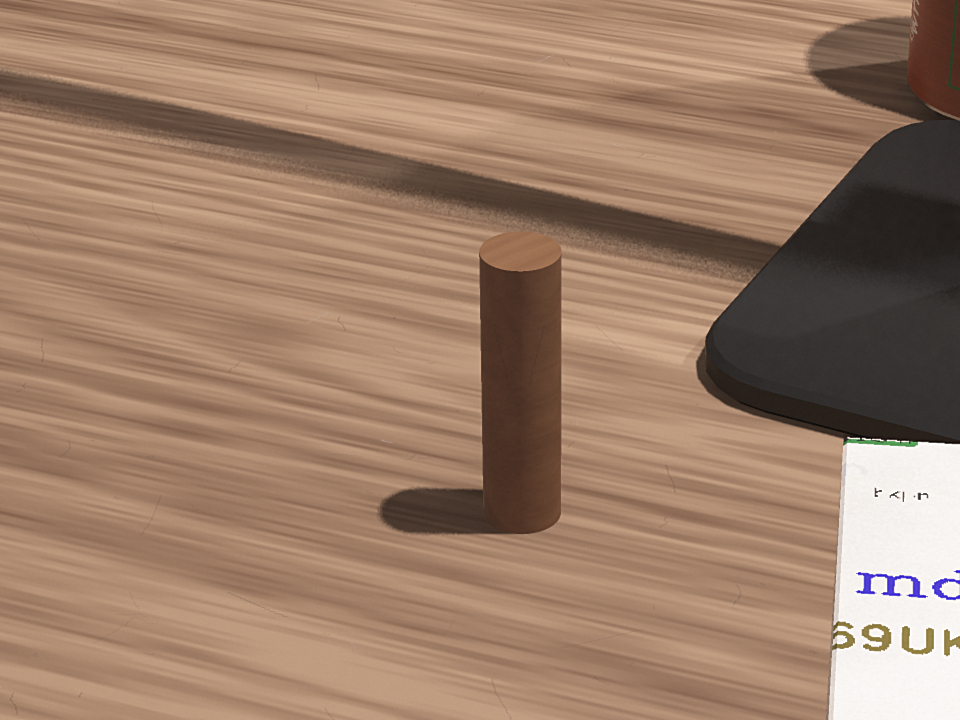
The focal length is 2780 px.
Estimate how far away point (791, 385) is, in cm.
71.5
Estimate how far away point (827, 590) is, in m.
0.656
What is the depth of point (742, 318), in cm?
74.5
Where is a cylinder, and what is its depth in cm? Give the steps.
Location: (521, 380)
Edges: (520, 231), (520, 533)
Apparent span = 533 − 231 = 302 px
Actual span ≈ 7.6 cm
Depth = focal length × actual span ÷ apparent span = 2780 × 7.6 ÷ 302 = 70.0 cm
